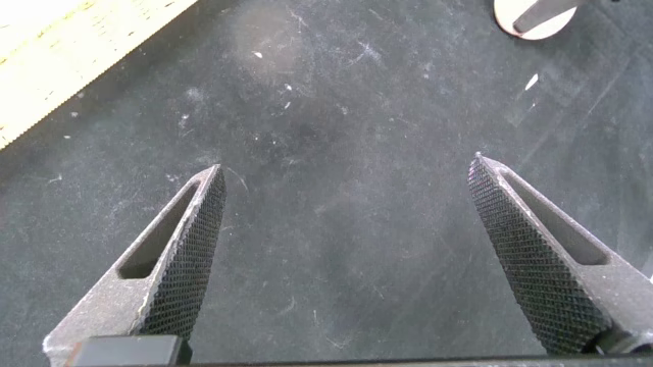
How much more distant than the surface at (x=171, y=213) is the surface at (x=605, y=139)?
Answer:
Around 9.0 inches
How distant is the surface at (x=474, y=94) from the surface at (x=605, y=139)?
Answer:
Around 5.7 inches
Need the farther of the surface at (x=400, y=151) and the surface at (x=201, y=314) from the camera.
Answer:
The surface at (x=400, y=151)
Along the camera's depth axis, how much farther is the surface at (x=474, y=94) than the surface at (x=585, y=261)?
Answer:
Around 9.0 inches
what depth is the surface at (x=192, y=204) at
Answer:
Around 3.9 inches
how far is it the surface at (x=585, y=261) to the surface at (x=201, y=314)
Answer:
Around 8.9 inches
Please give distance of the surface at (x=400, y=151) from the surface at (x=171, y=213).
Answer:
Around 8.7 inches
